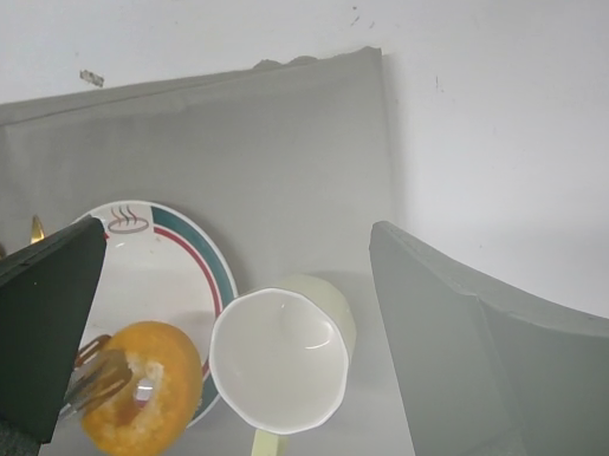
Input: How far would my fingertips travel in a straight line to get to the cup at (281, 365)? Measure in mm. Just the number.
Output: 182
